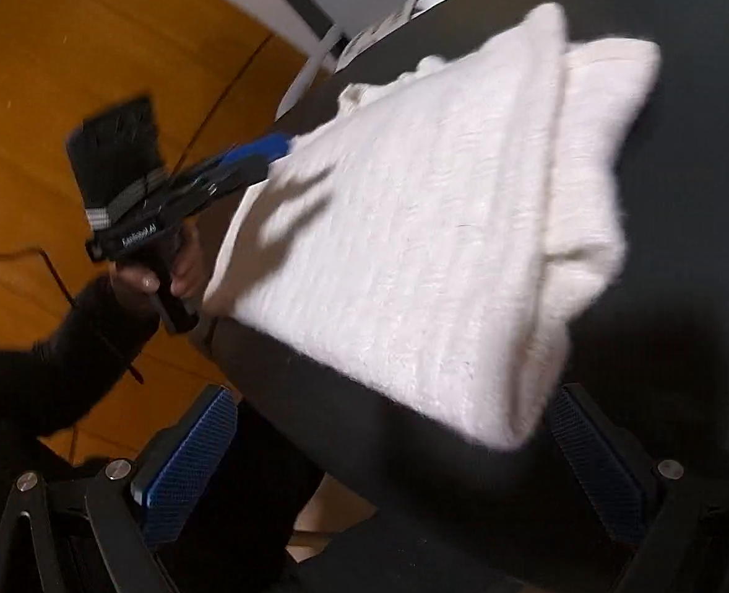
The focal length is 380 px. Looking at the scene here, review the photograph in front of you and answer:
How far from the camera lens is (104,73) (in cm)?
104.5

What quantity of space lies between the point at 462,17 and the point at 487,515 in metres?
0.43

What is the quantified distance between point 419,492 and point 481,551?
41 mm

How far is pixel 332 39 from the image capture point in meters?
1.06

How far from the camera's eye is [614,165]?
0.453ft

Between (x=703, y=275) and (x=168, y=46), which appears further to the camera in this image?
(x=168, y=46)

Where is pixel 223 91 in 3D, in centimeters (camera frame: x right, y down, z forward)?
(-59.9, -83.6, 135.6)

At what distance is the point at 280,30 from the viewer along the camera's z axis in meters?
1.42

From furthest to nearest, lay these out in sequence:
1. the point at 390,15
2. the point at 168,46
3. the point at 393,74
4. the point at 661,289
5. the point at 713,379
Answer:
the point at 168,46
the point at 390,15
the point at 393,74
the point at 661,289
the point at 713,379

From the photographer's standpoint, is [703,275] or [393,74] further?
[393,74]

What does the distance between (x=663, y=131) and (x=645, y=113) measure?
1.6 cm

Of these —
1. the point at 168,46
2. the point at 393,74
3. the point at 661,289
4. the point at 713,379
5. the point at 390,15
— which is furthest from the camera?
the point at 168,46

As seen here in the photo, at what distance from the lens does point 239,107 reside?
1402 mm

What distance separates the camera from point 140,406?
121.9 cm

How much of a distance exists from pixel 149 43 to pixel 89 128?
151.5 cm

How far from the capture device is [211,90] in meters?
1.32

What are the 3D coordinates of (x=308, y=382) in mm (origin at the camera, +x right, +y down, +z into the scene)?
(-38, 57, 252)

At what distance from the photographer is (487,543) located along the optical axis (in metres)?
0.12

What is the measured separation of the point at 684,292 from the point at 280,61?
6.006 feet

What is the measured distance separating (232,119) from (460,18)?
4.308 feet

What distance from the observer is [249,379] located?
0.33 meters

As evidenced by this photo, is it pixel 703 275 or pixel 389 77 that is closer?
pixel 703 275

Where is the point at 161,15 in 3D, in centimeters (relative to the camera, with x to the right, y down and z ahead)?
(-89.1, -117.4, 114.0)
